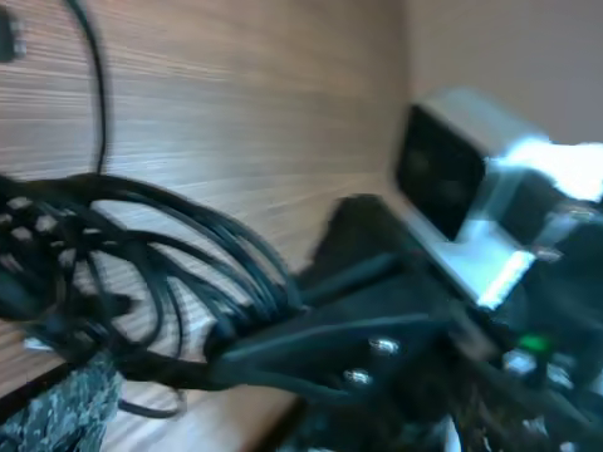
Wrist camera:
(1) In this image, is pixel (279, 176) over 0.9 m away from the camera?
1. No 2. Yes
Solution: 1
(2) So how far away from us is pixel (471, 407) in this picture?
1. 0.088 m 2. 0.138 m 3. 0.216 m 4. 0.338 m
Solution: 1
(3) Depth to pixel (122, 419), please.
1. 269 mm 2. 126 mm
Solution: 1
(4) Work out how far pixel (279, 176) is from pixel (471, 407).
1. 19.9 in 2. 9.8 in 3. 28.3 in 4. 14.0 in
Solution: 4
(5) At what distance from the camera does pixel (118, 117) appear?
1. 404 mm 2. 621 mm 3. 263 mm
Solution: 3
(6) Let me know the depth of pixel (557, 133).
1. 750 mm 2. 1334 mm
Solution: 1
